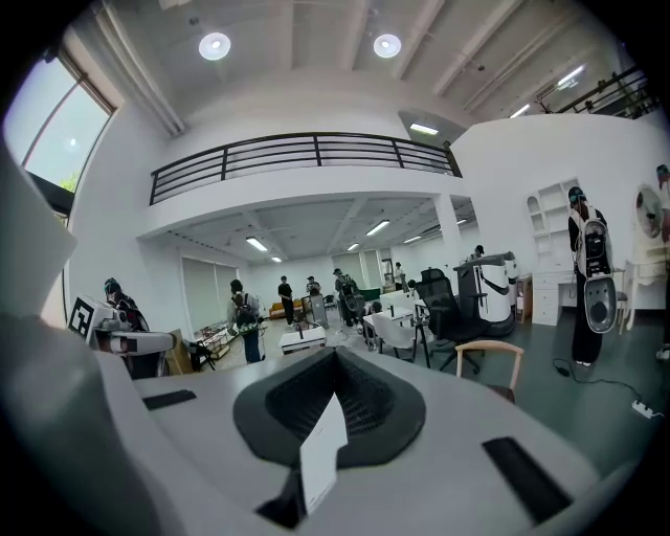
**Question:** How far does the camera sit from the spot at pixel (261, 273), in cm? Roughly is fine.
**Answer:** ~564 cm

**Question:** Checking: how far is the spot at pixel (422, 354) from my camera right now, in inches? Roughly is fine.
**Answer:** ~70 in

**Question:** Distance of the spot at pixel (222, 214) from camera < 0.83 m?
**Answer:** nope

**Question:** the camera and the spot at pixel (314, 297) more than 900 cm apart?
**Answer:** nope

